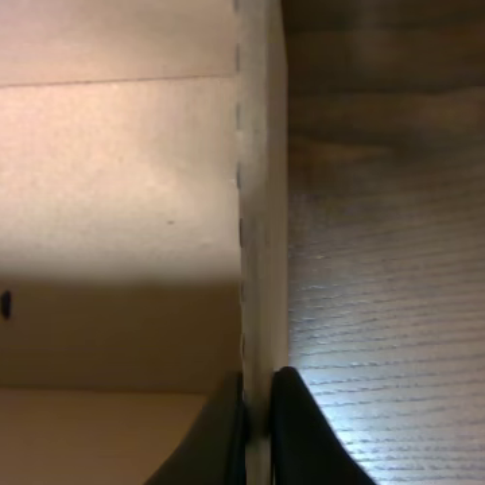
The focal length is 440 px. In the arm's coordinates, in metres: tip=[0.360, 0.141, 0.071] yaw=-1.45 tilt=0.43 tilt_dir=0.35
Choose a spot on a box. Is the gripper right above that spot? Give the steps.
Box: pixel (61, 142)
Spot straight below the gripper: (261, 401)
Error right in the picture ≈ -0.092 m
Error up in the picture ≈ 0.075 m
Picture right, in the arm's axes = (cos(yaw), sin(yaw)) = (cos(-1.45), sin(-1.45)) = (0.121, -0.993)
Picture up, in the arm's axes = (-sin(yaw), cos(yaw)) = (0.993, 0.121)
Move = error right × picture right + error up × picture up = -0.092 × (0.121, -0.993) + 0.075 × (0.993, 0.121) = (0.063, 0.100) m
Target = tip + move = (0.360, 0.141) + (0.063, 0.100) = (0.423, 0.241) m
Distance to move = √(0.063² + 0.100²) = 0.118 m
Lined up (within 0.02 m)? 0.118 ≥ 0.02, so no
